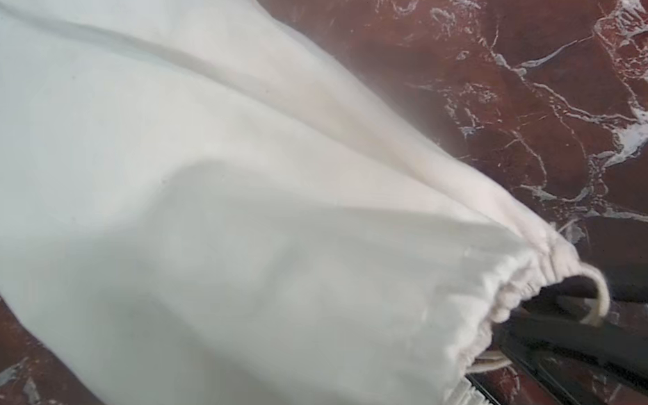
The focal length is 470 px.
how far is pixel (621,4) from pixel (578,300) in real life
My estimate is 0.239m.

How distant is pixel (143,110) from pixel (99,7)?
Looks like 0.059m.

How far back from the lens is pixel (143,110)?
0.136m or so.

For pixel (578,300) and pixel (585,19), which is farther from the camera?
Pixel (585,19) is further away.

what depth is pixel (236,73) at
Maybe 0.161m.

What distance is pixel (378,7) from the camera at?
That's 0.290m.

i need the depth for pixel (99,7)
Looks like 0.165m.

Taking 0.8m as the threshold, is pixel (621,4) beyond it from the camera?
No

